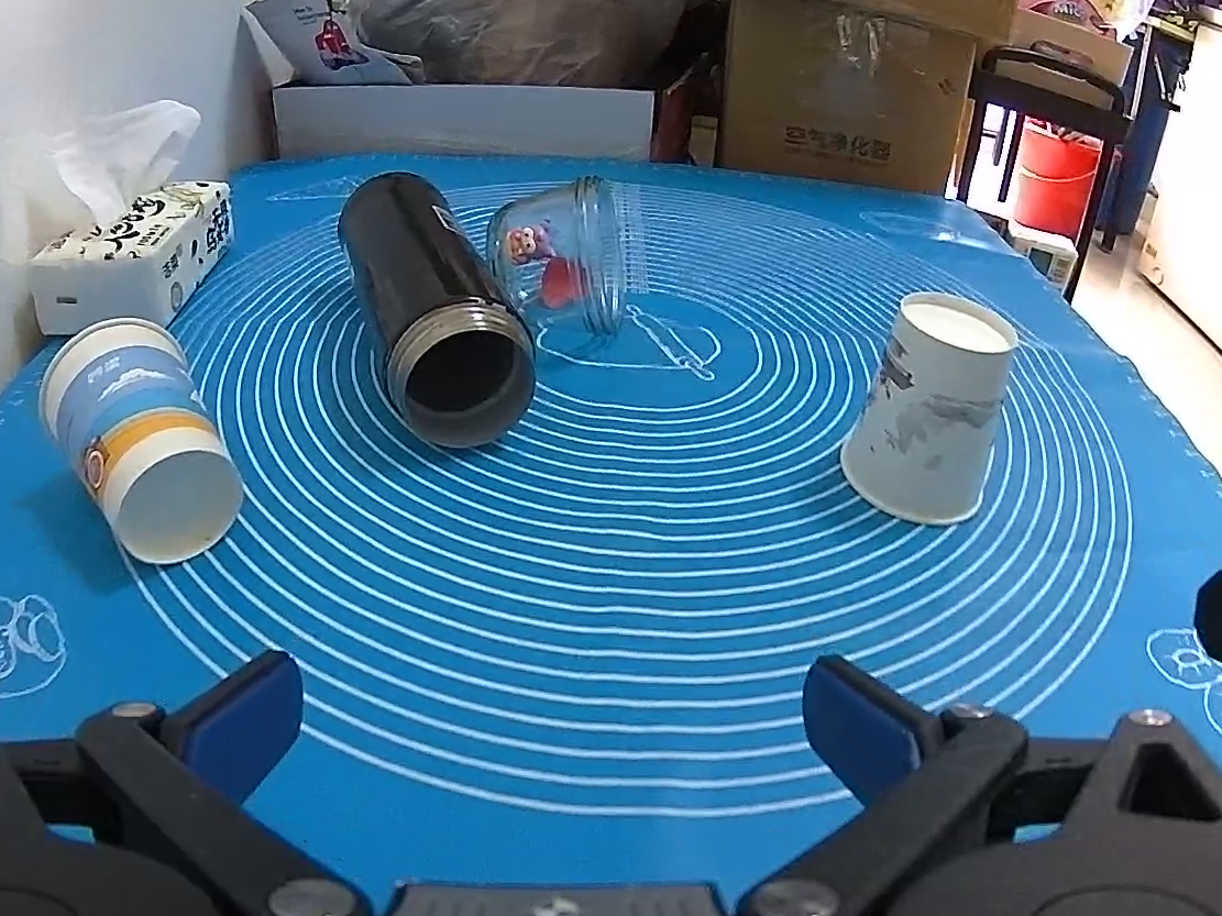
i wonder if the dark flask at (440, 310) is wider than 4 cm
yes
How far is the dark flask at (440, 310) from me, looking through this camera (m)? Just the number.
0.32
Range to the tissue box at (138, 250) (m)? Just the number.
0.40
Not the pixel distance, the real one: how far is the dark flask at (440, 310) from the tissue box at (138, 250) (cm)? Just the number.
21
